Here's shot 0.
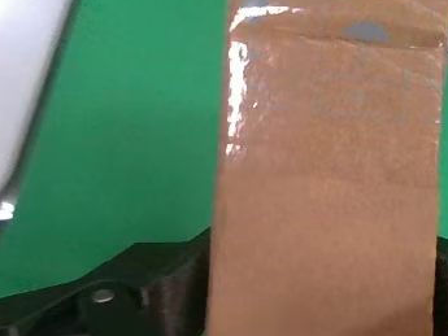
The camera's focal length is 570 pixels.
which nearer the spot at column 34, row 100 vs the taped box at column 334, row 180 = taped box at column 334, row 180
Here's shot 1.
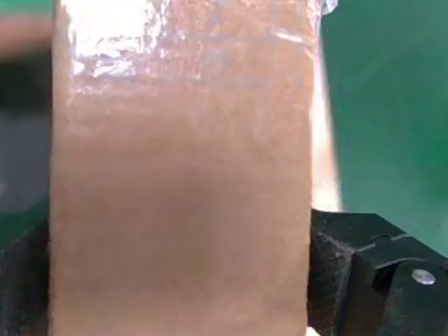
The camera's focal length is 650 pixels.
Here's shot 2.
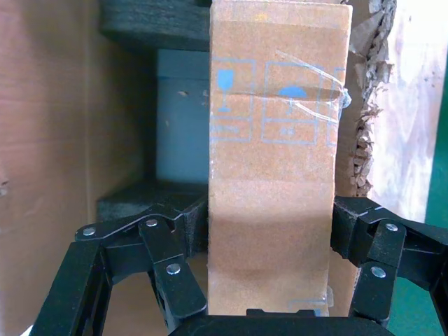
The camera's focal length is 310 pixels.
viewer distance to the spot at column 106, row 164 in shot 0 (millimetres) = 409
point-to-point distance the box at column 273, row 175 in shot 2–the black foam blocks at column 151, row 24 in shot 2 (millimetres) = 318
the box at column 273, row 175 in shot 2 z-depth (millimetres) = 122
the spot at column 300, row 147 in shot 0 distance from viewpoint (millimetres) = 125
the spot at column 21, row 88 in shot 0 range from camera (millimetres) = 436
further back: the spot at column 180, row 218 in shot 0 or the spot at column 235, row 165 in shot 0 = spot at column 180, row 218 in shot 0
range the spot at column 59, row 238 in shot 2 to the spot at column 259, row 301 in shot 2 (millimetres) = 276
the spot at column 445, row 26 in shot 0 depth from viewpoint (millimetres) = 121
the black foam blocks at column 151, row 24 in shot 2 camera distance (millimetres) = 368
